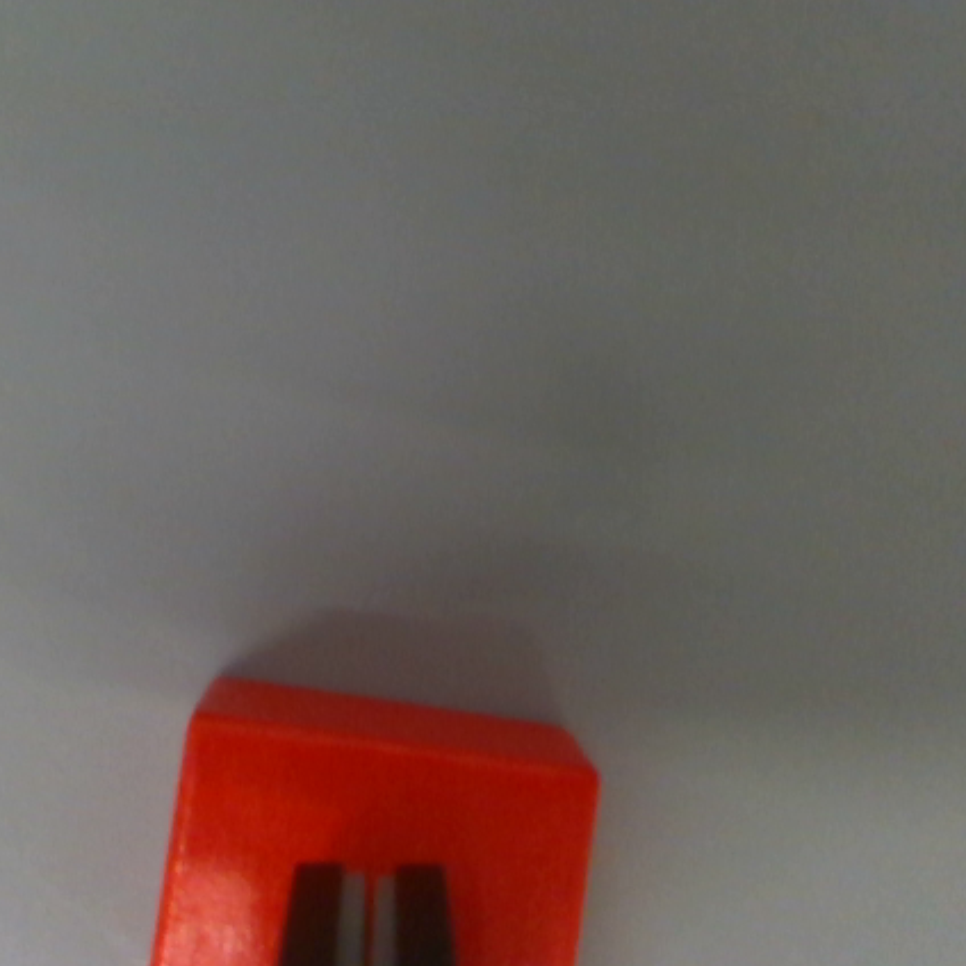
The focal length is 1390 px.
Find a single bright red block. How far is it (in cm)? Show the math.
Pixel: (377, 823)
Opposite edges: (177, 821), (586, 875)
Apparent span = sqrt((586 - 177)^2 + (875 - 821)^2) = 413 px
Physical span: about 4.3 cm
Distance = focal length * physical span / apparent span = 1390 * 4.3 / 413 = 14.5 cm
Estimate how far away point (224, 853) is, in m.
0.146
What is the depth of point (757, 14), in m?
0.165
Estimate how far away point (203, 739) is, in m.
0.146
